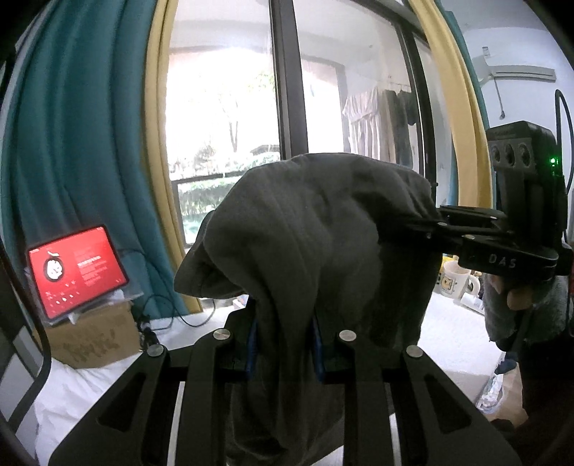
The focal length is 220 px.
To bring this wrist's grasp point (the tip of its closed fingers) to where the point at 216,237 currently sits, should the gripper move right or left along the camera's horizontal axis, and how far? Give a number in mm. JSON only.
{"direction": "left", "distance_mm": 29}

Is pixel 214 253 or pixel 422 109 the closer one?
pixel 214 253

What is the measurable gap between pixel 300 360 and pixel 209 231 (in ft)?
0.218

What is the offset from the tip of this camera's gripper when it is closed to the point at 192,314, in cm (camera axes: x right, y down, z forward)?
(-25.5, 17.8, 41.6)

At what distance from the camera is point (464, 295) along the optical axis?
1.476ft

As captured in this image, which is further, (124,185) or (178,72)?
(178,72)

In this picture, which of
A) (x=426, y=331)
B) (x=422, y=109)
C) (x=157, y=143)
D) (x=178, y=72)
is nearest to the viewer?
(x=157, y=143)

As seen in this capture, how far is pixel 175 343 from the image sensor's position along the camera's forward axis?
1.398 ft

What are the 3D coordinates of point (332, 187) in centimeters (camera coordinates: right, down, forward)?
(2.6, -2.7, 11.8)

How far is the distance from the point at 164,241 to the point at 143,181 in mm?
144

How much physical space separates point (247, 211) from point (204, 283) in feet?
0.155

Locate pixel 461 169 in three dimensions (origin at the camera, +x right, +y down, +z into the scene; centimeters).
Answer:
(86.8, -33.6, 79.6)

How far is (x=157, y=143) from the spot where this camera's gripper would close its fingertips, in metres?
0.400

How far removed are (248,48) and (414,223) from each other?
762 mm

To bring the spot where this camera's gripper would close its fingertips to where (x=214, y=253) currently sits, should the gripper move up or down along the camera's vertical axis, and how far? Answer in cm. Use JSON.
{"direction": "up", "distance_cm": 2.8}

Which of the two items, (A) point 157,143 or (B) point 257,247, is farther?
(A) point 157,143

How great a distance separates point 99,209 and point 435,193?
1423mm

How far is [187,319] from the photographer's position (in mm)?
521

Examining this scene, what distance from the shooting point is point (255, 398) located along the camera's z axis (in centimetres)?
7.8

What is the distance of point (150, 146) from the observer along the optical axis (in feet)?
1.145

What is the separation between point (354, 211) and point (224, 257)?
0.241 ft

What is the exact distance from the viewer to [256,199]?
96mm

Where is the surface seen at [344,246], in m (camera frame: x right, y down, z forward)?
(0.030, 0.004, 0.110)

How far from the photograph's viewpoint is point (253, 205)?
0.094m

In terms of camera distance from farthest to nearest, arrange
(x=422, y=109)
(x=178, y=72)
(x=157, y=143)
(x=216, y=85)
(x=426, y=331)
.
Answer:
(x=422, y=109), (x=216, y=85), (x=178, y=72), (x=426, y=331), (x=157, y=143)

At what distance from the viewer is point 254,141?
2.120 ft

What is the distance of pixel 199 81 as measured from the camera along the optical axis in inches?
19.83
